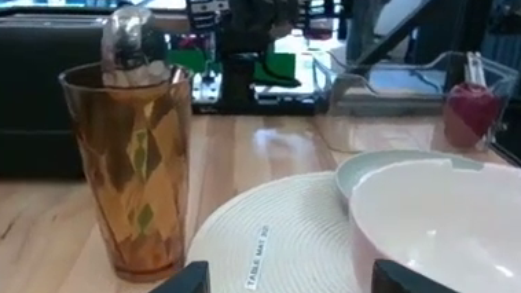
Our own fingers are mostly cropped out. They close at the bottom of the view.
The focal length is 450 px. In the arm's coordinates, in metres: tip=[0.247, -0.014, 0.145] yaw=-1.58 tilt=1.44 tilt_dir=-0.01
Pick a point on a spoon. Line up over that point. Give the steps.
Spoon: at (134, 41)
Spot straight below the gripper: below the image
Gap right in the image ≈ -0.084 m
Gap up in the image ≈ 0.201 m
Image right, in the arm's axes = (cos(yaw), sin(yaw)) = (cos(-1.58), sin(-1.58)) = (-0.009, -1.000)
Image up, in the arm's axes = (-sin(yaw), cos(yaw)) = (1.000, -0.009)
Move = gap right × image right + gap up × image up = -0.084 × (-0.009, -1.000) + 0.201 × (1.000, -0.009) = (0.202, 0.082) m
Target = tip + move = (0.247, -0.014) + (0.202, 0.082) = (0.449, 0.068) m
Length of the move = √(0.202² + 0.082²) = 0.218 m
Lined up already (within 0.02 m)? 0.218 ≥ 0.02, so no
